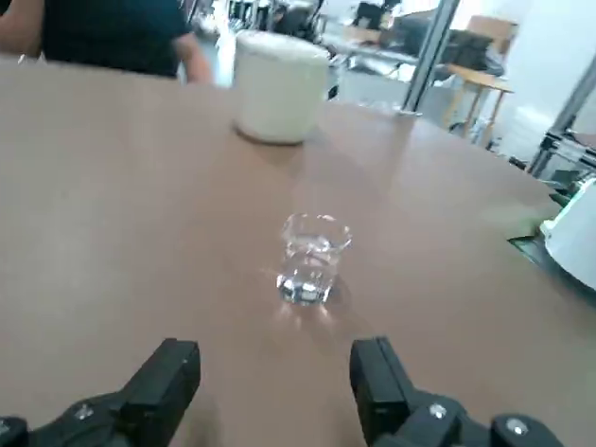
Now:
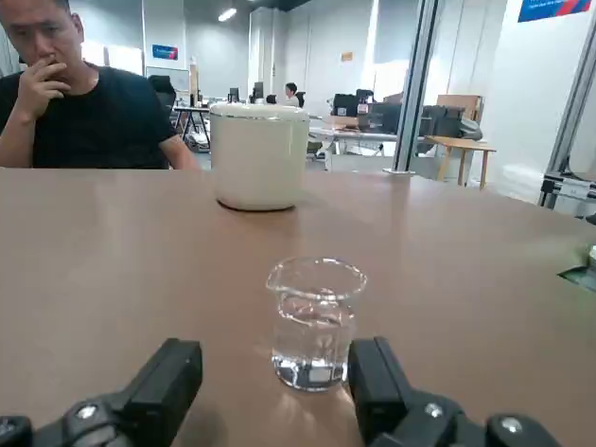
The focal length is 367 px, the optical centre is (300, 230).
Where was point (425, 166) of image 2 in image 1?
[437, 97]
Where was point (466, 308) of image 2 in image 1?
[424, 259]
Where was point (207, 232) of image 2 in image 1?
[226, 161]
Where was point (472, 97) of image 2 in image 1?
[506, 24]
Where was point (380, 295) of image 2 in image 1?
[361, 239]
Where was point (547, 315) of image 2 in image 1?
[483, 273]
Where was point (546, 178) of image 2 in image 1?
[547, 135]
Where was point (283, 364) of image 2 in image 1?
[285, 284]
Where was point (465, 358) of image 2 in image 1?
[411, 296]
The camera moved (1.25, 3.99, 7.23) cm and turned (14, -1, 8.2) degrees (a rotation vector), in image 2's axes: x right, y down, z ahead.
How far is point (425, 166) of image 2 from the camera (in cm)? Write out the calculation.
In image 1: (437, 97)
Lens distortion: small
Without the rotation = (437, 97) rotated by (-14, 1, -8.2) degrees = (423, 174)
Disparity in y = 174 - 166 = 8 px, too small to triangulate
Estimated depth: about 297.9 cm
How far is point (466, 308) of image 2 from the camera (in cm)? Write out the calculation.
In image 1: (424, 259)
Lens distortion: small
Without the rotation = (424, 259) rotated by (-14, 1, -8.2) degrees = (447, 333)
Disparity in y = 333 - 308 = 25 px
Pixels from centre = 333 - 230 = 103 px
Depth = (focal length * move down - pixels from centre * move ahead) / disparity = (367 * 3.99 - 103 * 7.23) / 25 = (1464.33 - 744.69) / 25 = 719.64 / 25 = 28.8 cm
